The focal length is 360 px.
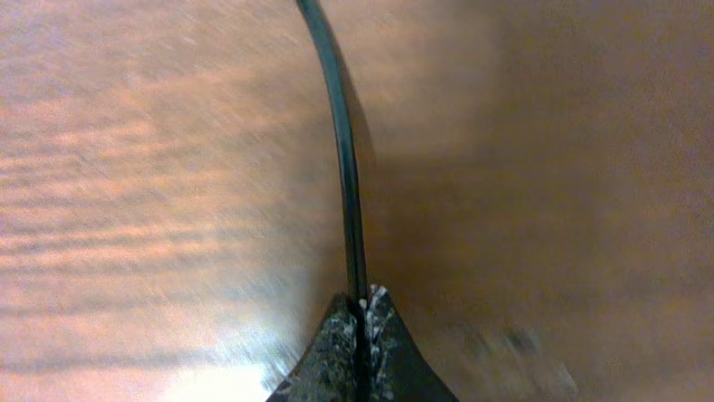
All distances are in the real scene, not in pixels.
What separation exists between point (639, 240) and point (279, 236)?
99mm

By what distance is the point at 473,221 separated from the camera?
0.101 metres

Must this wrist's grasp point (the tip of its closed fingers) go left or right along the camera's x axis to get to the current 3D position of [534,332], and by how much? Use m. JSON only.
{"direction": "right", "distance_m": 0.049}

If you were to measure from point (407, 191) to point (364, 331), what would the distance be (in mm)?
41

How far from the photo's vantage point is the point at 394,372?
2.45 inches

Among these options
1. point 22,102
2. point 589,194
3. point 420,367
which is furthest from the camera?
point 22,102

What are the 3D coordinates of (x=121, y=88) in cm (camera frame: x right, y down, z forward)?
(-7.5, -3.5, 11.5)

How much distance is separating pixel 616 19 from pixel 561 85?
0.024 m

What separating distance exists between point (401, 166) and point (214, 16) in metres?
0.076

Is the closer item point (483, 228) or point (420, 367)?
point (420, 367)

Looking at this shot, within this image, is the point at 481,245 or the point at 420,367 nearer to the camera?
the point at 420,367

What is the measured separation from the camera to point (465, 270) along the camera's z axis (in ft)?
0.329

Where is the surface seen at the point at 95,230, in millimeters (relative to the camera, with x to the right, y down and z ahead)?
(-81, 10, 113)

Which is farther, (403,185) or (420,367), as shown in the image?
(403,185)

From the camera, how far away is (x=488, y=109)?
103 millimetres

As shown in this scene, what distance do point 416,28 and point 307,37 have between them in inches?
1.29

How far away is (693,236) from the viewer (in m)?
0.095

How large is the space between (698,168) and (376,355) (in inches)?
3.92

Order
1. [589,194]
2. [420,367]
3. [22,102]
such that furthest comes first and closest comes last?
[22,102]
[589,194]
[420,367]

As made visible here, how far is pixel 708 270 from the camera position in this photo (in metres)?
0.094

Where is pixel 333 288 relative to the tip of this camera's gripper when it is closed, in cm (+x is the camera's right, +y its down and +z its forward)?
(-0.6, -0.9, 0.9)

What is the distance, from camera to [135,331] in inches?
4.29

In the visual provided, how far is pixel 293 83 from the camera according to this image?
10.9 cm

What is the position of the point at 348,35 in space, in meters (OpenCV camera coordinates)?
(-0.001, -0.049, 0.108)

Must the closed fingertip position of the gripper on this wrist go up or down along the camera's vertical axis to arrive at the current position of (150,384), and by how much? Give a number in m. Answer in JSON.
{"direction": "down", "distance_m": 0.021}

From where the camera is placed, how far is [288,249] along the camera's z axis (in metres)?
0.106

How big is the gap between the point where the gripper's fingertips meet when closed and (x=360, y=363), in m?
0.024
